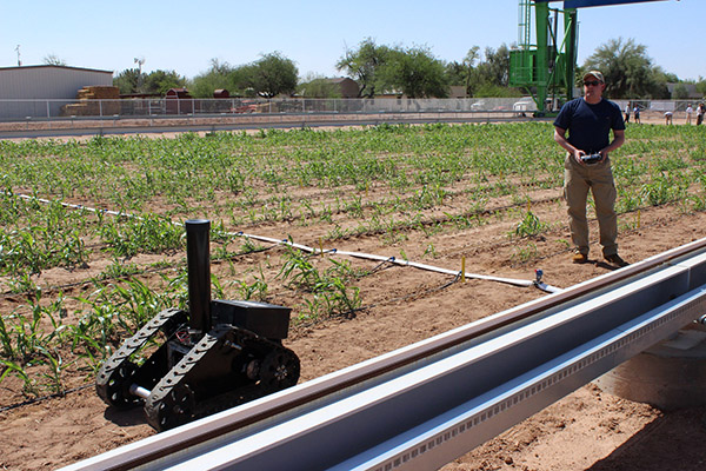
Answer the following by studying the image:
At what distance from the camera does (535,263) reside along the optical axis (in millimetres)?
7707

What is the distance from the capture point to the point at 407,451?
84.9 inches

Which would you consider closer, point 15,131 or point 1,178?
point 1,178

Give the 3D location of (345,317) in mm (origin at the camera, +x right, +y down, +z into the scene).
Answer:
(-63, 677, 5828)

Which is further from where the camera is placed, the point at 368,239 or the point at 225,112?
the point at 225,112

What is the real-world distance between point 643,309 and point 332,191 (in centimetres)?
1000

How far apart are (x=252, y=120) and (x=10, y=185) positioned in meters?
30.7

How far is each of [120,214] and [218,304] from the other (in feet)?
21.0

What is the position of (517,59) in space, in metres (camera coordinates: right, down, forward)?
(10.37, -11.12, 44.47)

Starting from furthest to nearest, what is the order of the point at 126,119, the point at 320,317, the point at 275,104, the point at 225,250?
the point at 275,104, the point at 126,119, the point at 225,250, the point at 320,317

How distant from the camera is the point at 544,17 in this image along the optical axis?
4316 cm

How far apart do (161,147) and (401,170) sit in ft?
27.8

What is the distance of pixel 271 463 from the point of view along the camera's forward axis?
1.90m

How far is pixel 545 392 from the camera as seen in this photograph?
274 cm

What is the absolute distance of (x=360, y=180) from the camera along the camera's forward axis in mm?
14430

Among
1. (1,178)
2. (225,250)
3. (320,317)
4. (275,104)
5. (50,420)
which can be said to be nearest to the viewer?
(50,420)

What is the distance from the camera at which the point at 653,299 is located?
361 cm

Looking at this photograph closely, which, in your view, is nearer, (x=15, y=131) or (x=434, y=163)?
(x=434, y=163)

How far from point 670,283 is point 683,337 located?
4.83 feet

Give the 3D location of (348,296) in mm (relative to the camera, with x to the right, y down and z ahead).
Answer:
(-37, 550, 6391)

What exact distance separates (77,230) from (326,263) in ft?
12.1

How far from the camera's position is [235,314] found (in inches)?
138

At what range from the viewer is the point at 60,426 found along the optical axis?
398 centimetres
